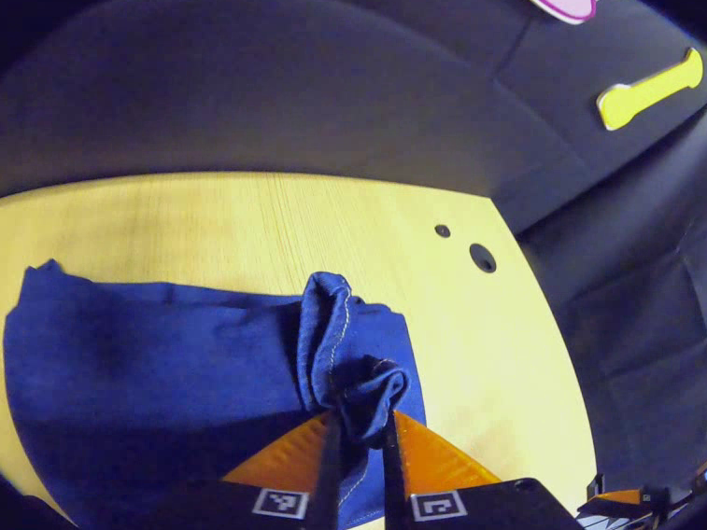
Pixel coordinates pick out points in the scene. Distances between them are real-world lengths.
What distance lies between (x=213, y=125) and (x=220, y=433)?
20.9 centimetres

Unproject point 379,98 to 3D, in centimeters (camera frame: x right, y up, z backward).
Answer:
(1.7, 13.8, -18.5)

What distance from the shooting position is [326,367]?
0.143m

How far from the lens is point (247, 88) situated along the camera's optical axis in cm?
14.4

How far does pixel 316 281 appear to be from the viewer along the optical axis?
0.153m

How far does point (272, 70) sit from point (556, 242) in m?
0.689

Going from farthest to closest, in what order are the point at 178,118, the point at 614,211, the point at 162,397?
the point at 614,211 > the point at 178,118 > the point at 162,397

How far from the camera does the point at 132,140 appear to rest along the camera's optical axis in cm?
14.7

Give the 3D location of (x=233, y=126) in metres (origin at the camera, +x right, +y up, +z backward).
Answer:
(-0.084, 0.112, -0.177)

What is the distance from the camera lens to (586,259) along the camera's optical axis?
0.542 metres

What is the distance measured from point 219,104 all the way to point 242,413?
20.2 centimetres

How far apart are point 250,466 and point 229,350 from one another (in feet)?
0.242

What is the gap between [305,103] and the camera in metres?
0.174

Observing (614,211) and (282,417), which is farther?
(614,211)

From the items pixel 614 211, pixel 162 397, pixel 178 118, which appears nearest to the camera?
pixel 162 397

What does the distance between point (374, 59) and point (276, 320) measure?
0.187 m

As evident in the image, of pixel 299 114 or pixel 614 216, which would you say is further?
pixel 614 216

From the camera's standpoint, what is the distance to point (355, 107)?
19.1cm

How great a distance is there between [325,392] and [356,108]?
0.693 feet

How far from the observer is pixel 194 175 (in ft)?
0.733

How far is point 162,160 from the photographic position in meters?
0.186

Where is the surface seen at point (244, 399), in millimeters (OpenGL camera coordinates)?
(-54, -73, -124)

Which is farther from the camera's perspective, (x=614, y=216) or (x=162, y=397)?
(x=614, y=216)
